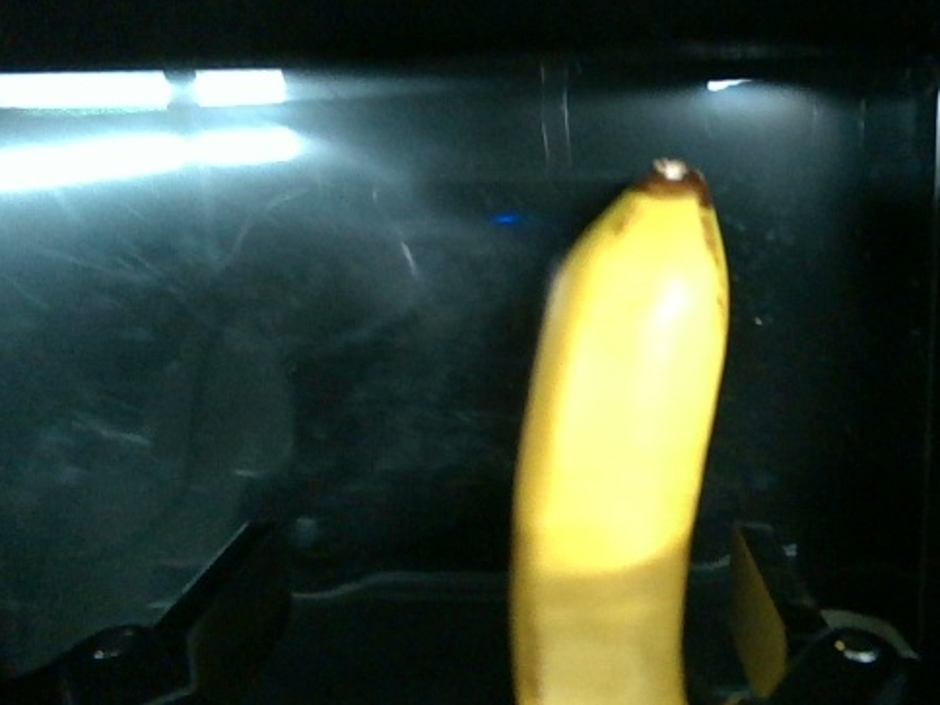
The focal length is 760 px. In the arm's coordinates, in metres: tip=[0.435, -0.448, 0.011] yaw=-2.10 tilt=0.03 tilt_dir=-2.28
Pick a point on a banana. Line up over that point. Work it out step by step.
Banana: pixel (636, 319)
Spot straight below the gripper: (510, 578)
Offset right in the picture ≈ 0.025 m
Offset up in the picture ≈ 0.060 m
Picture right, in the arm's axes = (cos(yaw), sin(yaw)) = (cos(-2.10), sin(-2.10)) = (-0.505, -0.863)
Picture up, in the arm's axes = (-sin(yaw), cos(yaw)) = (0.863, -0.505)
Move = offset right * picture right + offset up * picture up = 0.025 * (-0.505, -0.863) + 0.060 * (0.863, -0.505) = (0.039, -0.052) m
Goal = tip + move = (0.435, -0.448) + (0.039, -0.052) = (0.474, -0.500) m
Distance to move = sqrt(0.039^2 + (-0.052)^2) = 0.065 m
Lined up to begin with (within 0.02 m)? 0.065 >= 0.02, so no
